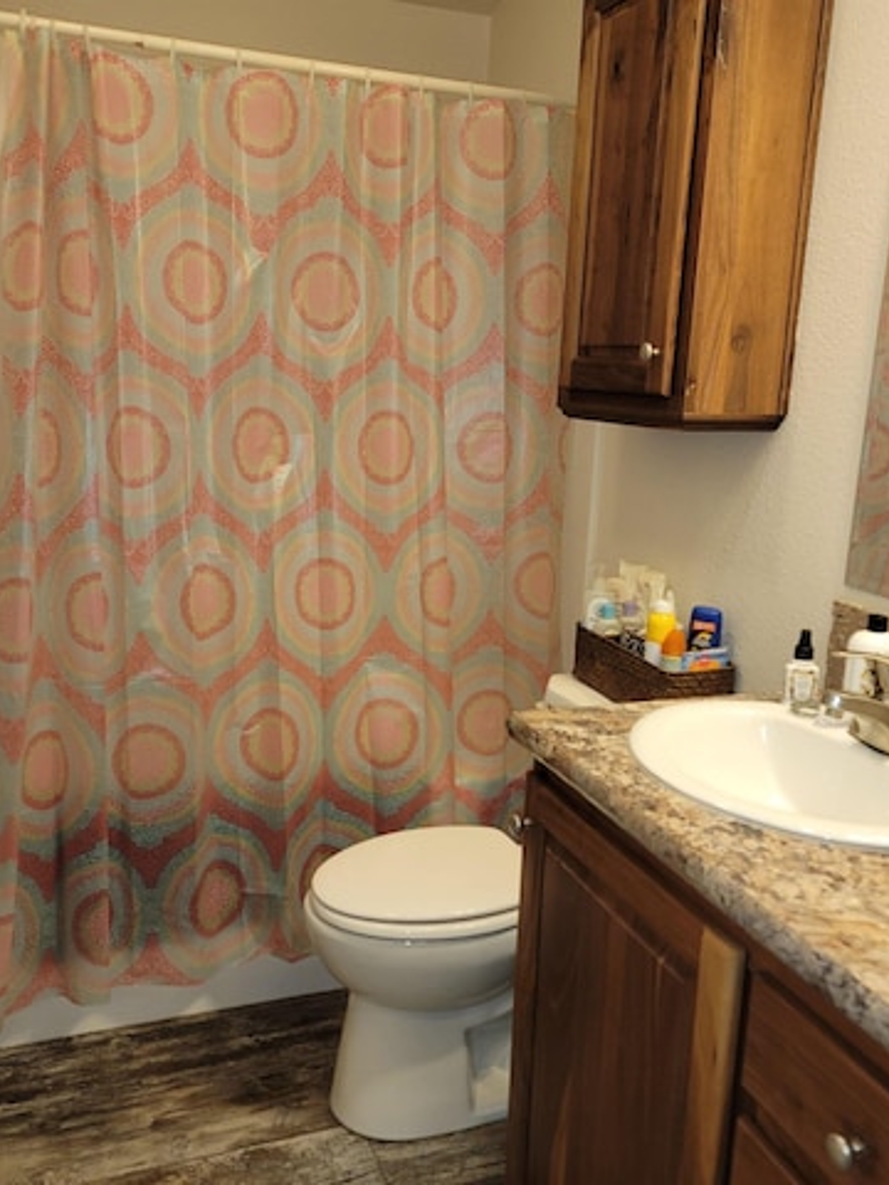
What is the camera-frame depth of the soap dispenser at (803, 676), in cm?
142.9
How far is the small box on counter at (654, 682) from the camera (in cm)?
174.9
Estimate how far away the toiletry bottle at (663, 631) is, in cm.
175.4
